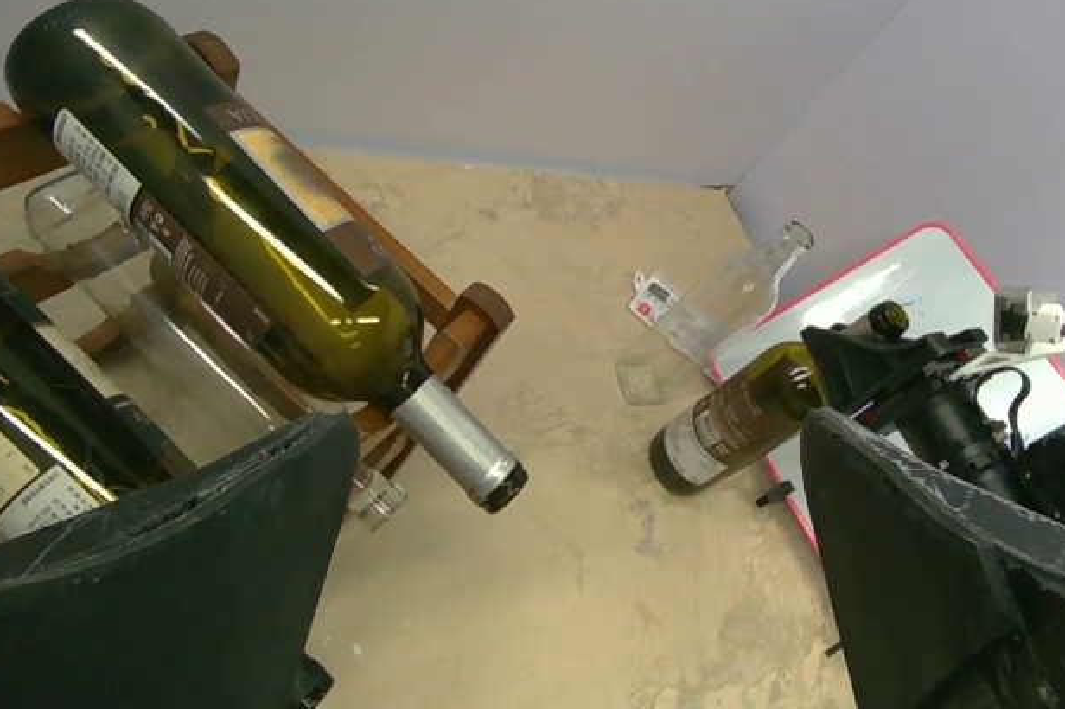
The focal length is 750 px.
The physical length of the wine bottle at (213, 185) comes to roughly 28.7 centimetres.
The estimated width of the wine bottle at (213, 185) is 7.0 centimetres.
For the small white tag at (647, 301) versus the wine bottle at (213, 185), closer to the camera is the wine bottle.
